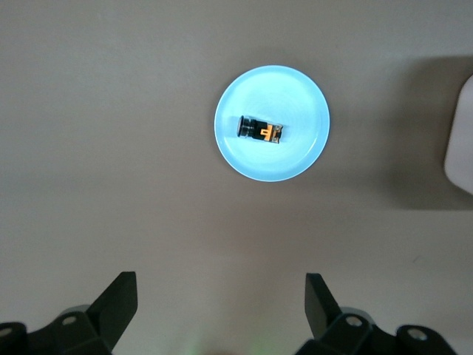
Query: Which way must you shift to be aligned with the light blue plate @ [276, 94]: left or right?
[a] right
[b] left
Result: a
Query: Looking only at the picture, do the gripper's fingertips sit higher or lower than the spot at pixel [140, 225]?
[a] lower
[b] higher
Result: a
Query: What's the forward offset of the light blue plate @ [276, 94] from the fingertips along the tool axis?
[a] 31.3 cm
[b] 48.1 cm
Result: a
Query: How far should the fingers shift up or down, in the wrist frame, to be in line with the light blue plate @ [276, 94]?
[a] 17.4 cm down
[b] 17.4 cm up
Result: b
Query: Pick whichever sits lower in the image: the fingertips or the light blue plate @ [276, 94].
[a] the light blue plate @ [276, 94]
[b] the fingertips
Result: b
